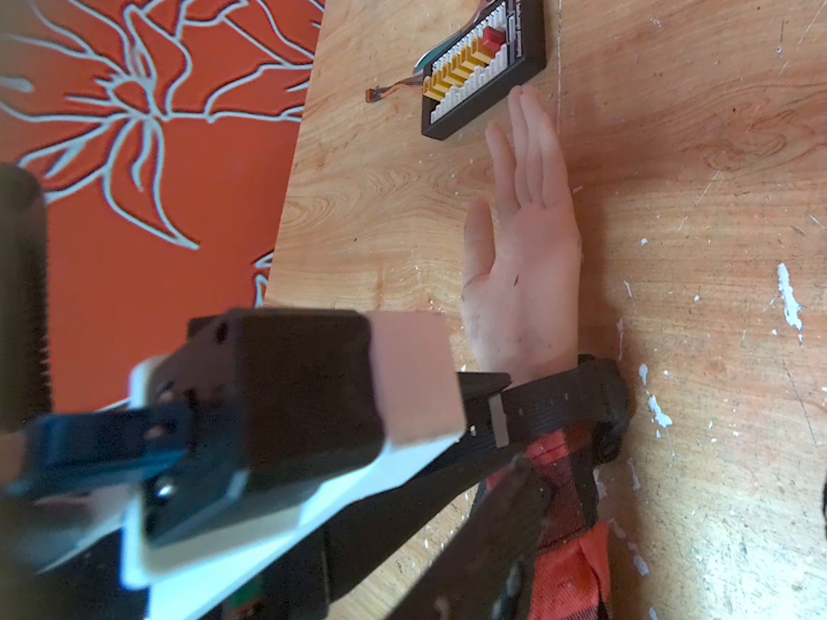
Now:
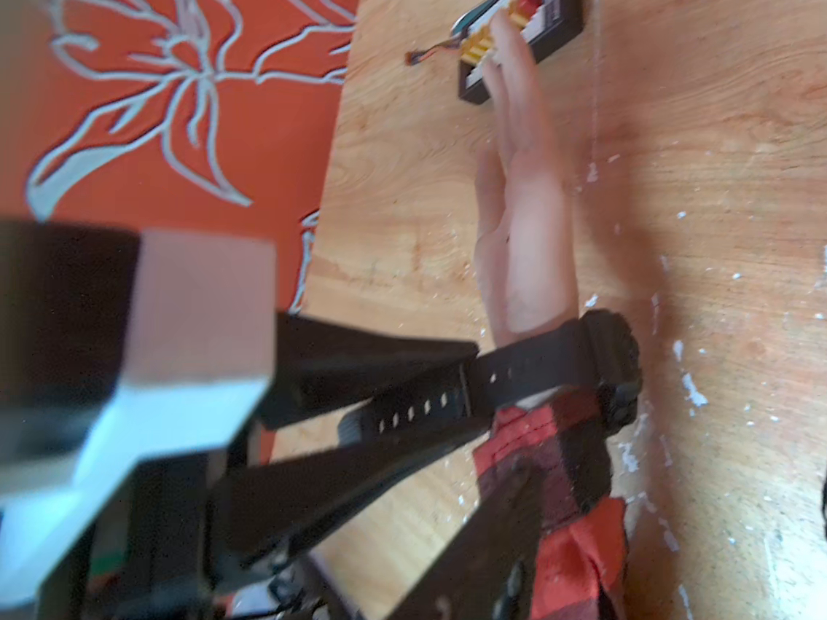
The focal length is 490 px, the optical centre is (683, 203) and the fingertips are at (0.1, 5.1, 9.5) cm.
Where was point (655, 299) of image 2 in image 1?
[620, 325]
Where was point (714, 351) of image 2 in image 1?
[677, 372]
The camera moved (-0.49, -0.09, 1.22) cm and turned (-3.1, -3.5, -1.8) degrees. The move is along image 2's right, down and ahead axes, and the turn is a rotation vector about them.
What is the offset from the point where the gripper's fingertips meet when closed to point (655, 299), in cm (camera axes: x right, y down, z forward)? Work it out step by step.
In image 1: (620, 325)
Lens distortion: small
With the camera's turn undone = (620, 325) rotated by (3.1, 3.5, 1.8) degrees = (647, 295)
Shift in x = 647 - 655 = -8 px, too small to triangulate
Estimated depth ≈ 27.0 cm
Right of the camera ≈ -1.5 cm
Down from the camera ≈ 4.9 cm
From the fingertips = (right, down, depth) - fingertips = (-1.5, 4.9, 27.0) - (0.1, 5.1, 9.5) = (-1.6, -0.2, 17.5) cm
Between the fingers? no
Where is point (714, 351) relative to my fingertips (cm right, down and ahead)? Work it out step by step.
In image 1: (677, 372)
Lens distortion: small, but non-square pixels can throw off triangulation
Estimated depth ≈ 24.0 cm
Right of the camera ≈ 1.5 cm
Down from the camera ≈ 6.8 cm
From the fingertips = (right, down, depth) - fingertips = (1.5, 6.8, 24.0) - (0.1, 5.1, 9.5) = (1.4, 1.7, 14.5) cm
Between the fingers? no
